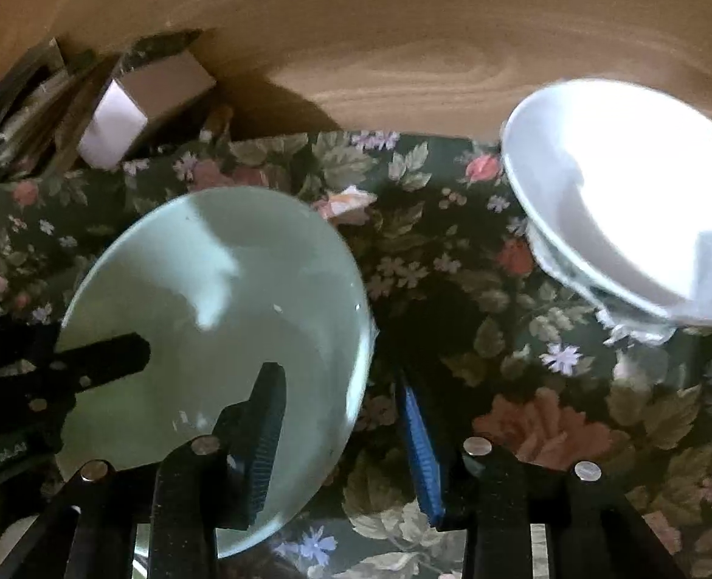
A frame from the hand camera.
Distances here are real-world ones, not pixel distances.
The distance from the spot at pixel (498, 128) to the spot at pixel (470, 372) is 0.142 m.
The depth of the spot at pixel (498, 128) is 0.193 m.
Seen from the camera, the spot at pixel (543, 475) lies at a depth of 0.072 m.
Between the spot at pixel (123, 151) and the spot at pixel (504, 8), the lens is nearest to the spot at pixel (504, 8).
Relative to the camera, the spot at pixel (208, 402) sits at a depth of 0.152 m.
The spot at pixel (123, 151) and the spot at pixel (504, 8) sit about 0.214 m from each other.
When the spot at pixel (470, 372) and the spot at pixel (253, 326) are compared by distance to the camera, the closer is the spot at pixel (470, 372).
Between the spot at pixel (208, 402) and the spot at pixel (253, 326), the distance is 0.040 m.
